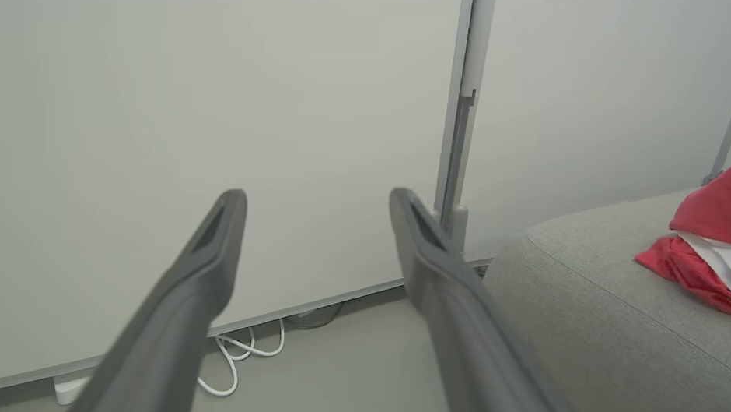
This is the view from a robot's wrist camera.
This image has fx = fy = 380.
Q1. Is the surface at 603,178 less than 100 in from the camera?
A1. Yes.

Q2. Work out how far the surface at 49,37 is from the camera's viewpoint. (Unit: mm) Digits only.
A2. 430

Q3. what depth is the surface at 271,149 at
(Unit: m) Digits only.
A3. 0.633

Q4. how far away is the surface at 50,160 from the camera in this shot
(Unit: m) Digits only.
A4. 0.488

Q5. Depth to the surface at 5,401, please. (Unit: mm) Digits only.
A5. 624

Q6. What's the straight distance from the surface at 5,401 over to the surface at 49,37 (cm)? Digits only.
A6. 64.5

